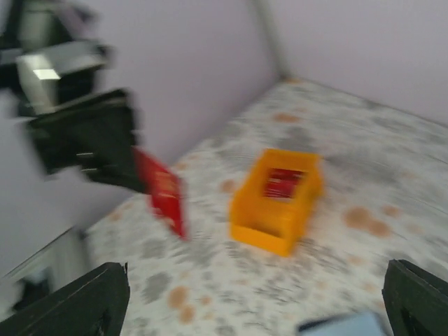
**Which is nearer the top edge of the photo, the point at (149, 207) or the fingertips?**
The point at (149, 207).

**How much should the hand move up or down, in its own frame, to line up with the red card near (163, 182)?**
Down 0.039 m.

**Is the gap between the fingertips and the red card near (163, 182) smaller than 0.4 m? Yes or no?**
Yes.

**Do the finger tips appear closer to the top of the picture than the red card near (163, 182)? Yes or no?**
No.

